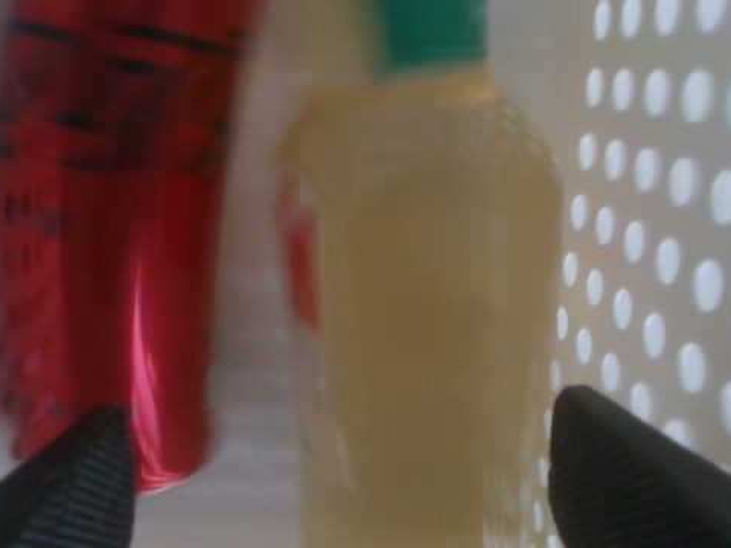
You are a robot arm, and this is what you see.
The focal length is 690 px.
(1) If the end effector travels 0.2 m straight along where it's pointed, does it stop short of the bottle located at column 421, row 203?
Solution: no
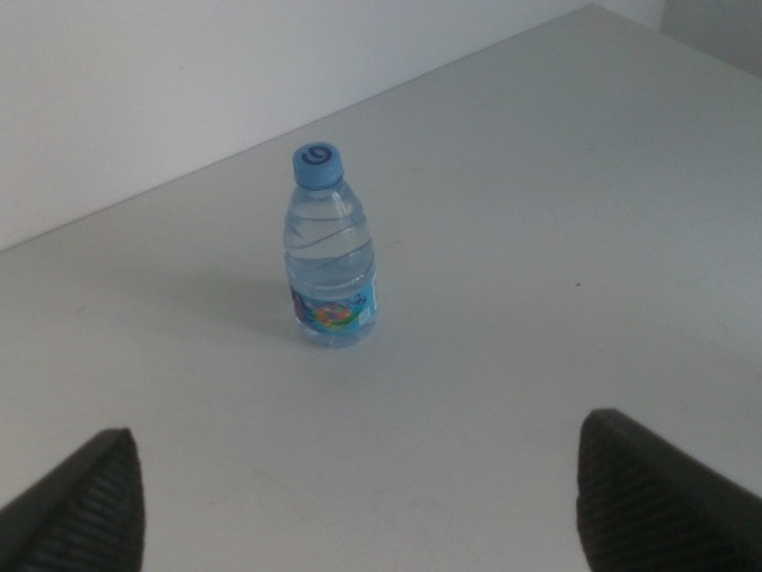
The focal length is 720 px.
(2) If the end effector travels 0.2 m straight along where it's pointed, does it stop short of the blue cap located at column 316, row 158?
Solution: yes
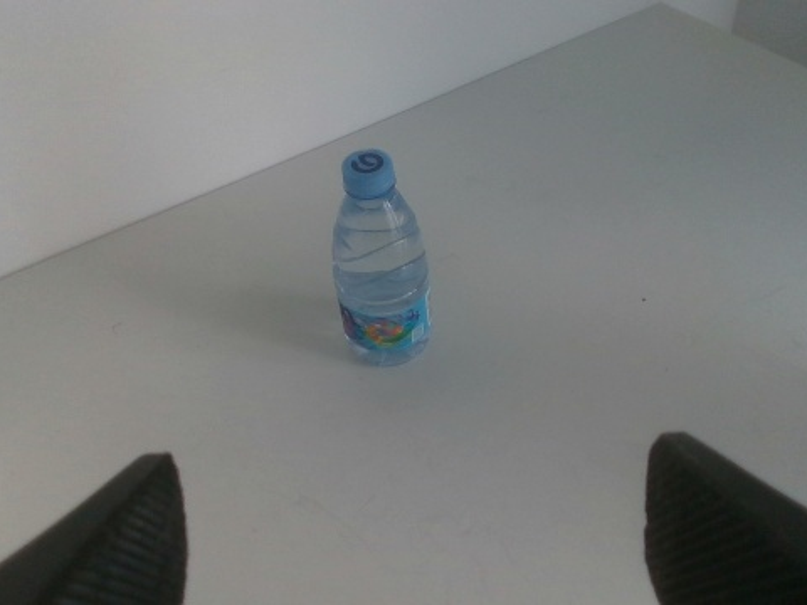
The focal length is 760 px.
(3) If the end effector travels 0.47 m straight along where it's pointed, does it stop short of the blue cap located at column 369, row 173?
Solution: no
